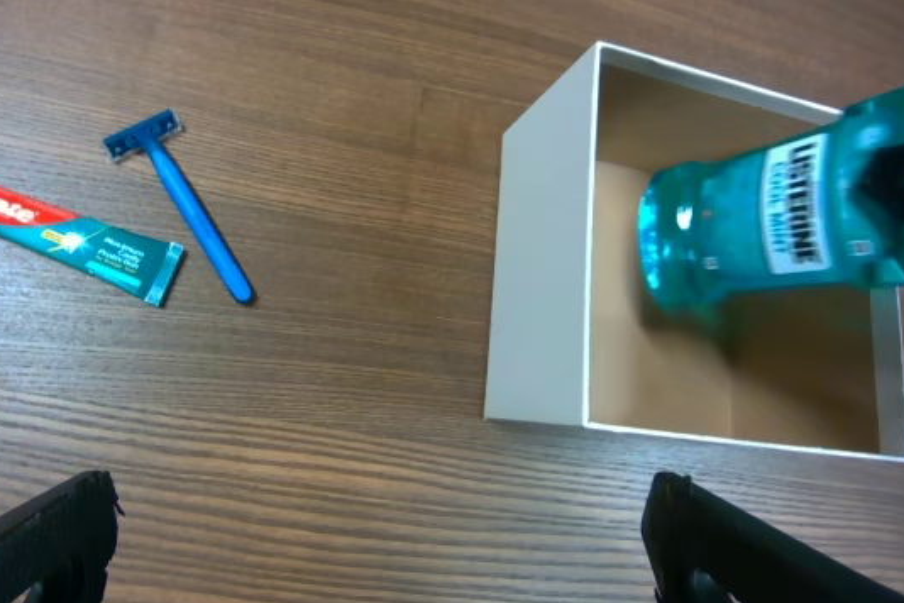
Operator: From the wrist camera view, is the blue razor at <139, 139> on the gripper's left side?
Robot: Yes
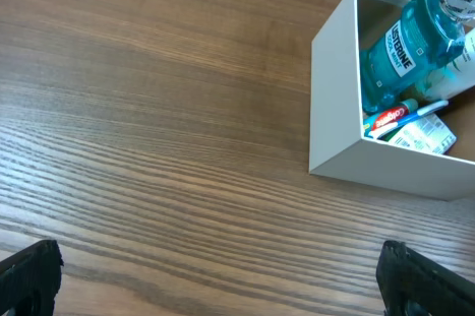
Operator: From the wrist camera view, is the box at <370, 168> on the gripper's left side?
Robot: No
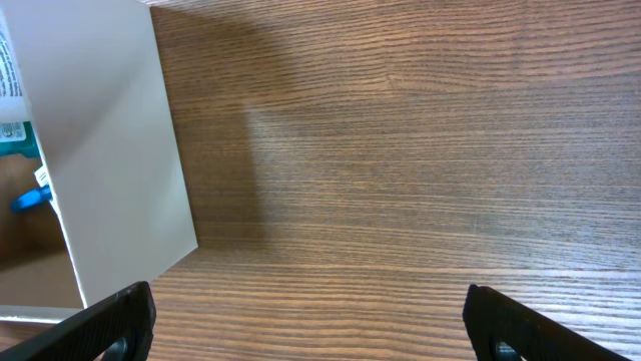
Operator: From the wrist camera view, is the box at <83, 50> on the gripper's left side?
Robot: Yes
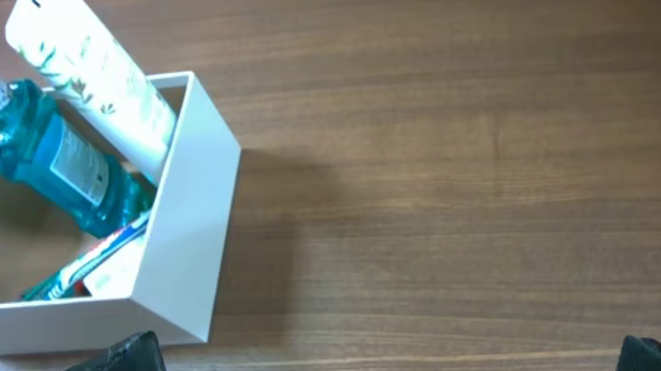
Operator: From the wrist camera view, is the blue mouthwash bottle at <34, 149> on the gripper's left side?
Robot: Yes
